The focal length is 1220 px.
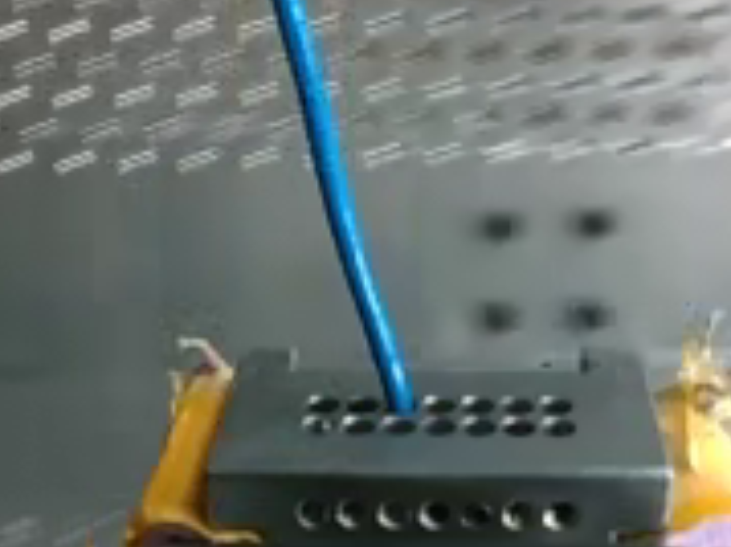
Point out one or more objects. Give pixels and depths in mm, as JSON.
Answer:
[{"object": "connector", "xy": [430, 446], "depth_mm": 113}]

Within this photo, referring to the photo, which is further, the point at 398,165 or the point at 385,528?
the point at 398,165

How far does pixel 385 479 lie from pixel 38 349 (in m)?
0.331

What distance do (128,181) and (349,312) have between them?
3.30 inches

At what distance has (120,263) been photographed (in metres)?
0.414

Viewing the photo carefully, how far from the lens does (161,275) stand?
0.414m

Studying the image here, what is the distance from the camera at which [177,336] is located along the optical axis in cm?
41.7

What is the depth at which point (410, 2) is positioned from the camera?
0.394 metres

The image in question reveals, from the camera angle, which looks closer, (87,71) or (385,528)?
(385,528)

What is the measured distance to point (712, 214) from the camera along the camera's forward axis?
1.306 ft

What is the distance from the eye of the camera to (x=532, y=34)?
0.393m

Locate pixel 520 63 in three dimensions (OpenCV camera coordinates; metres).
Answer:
(0.050, -0.067, 0.395)

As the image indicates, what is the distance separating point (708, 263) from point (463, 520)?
12.18 inches

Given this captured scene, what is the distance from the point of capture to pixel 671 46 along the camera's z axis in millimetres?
391

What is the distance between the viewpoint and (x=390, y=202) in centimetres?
40.5

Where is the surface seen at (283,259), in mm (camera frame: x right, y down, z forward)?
(-27, -5, 410)

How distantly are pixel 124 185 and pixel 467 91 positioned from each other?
0.117 metres
